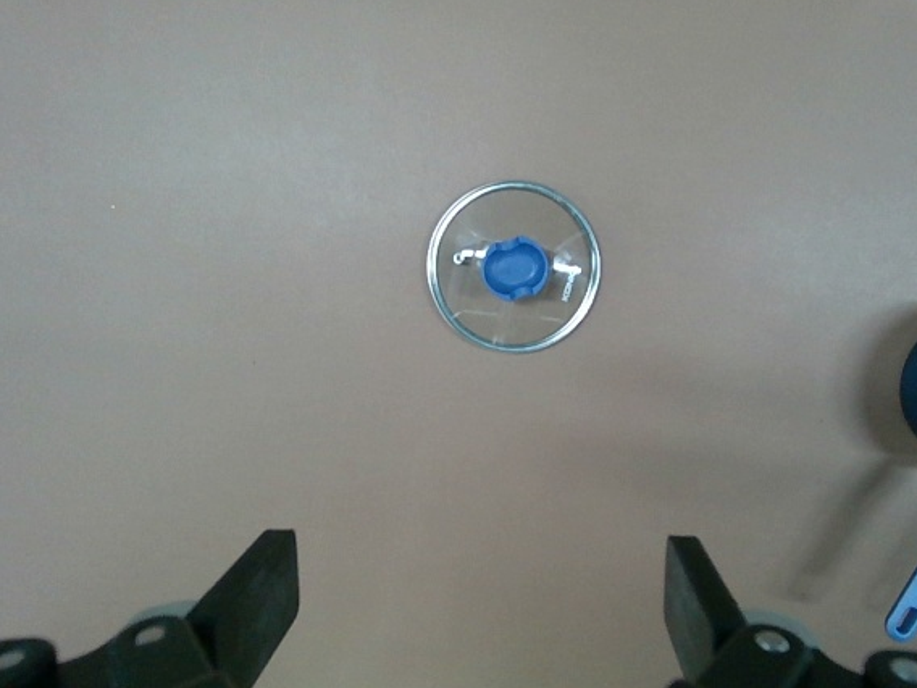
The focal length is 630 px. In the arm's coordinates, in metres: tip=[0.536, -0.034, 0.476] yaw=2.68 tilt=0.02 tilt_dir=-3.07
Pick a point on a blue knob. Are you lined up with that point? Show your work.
Blue knob: pixel (514, 267)
Going straight down, the gripper lands at: (504, 359)
Gap right in the image ~ 0.010 m
Gap up in the image ~ 0.091 m
Image right, in the arm's axes = (cos(yaw), sin(yaw)) = (cos(2.68), sin(2.68)) = (-0.895, 0.445)
Image up, in the arm's axes = (-sin(yaw), cos(yaw)) = (-0.445, -0.895)
Move = gap right * image right + gap up * image up = 0.010 * (-0.895, 0.445) + 0.091 * (-0.445, -0.895) = (-0.049, -0.077) m
New position = tip + move = (0.536, -0.034) + (-0.049, -0.077) = (0.487, -0.111) m
Length of the move = sqrt((-0.049)**2 + (-0.077)**2) = 0.091 m
Lined up (within 0.02 m)? 0.091 >= 0.02, so no
